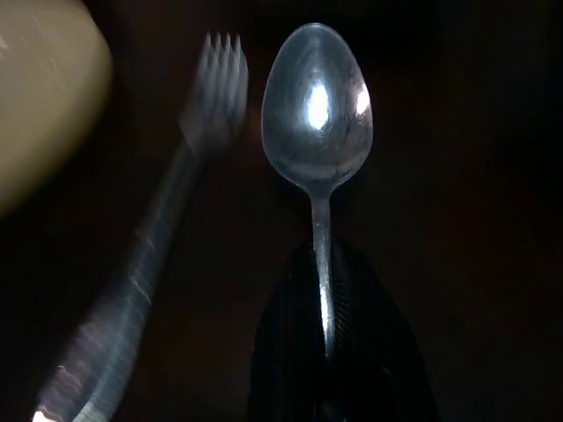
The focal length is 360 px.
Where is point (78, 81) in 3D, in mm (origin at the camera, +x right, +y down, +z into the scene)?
(-91, -57, 160)

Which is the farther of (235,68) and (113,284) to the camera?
(235,68)

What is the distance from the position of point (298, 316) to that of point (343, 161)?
5.8 cm

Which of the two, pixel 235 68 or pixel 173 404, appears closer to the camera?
pixel 173 404

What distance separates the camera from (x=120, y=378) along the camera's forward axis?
96 mm

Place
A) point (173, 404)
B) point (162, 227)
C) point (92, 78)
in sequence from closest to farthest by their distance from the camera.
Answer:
point (173, 404)
point (162, 227)
point (92, 78)

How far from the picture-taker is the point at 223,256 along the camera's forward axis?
0.117m

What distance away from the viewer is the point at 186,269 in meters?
0.115

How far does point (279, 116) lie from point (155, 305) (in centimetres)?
7.3

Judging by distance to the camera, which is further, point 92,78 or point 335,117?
point 92,78

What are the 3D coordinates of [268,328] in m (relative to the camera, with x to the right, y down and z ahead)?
(-0.003, 0.025, 0.075)

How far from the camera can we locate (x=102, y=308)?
10.7cm

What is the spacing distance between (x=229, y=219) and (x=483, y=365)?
87 mm

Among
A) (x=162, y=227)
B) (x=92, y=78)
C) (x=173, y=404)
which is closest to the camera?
(x=173, y=404)

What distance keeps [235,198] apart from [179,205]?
21mm

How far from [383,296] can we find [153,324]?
6.6cm

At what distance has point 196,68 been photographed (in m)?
0.176

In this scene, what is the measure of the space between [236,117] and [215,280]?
0.240ft

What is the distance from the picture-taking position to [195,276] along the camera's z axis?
114 millimetres

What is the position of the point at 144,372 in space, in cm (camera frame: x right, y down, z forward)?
(-3.7, 4.4, 9.7)

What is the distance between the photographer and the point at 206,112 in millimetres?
156

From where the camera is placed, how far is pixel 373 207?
0.408ft

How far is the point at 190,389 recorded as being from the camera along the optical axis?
0.311ft
